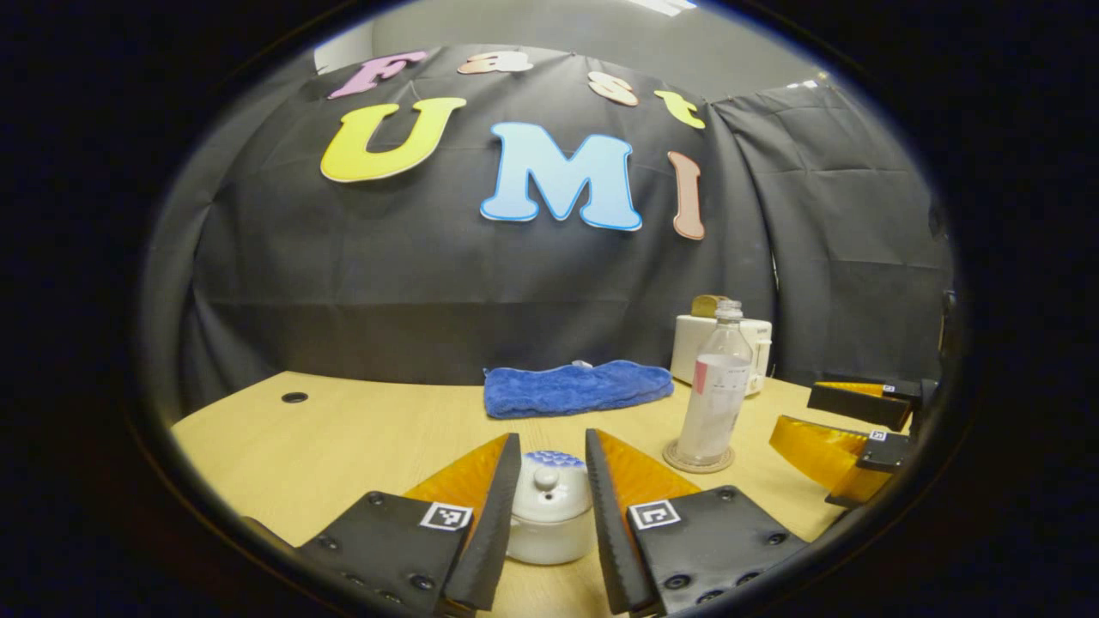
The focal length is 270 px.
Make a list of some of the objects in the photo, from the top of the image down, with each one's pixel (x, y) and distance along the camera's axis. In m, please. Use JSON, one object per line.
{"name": "blue letter M", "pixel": [599, 162], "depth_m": 0.599}
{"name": "white toaster", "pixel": [691, 331], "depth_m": 0.568}
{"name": "clear plastic bottle", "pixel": [724, 362], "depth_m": 0.226}
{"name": "blue towel", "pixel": [573, 389], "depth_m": 0.492}

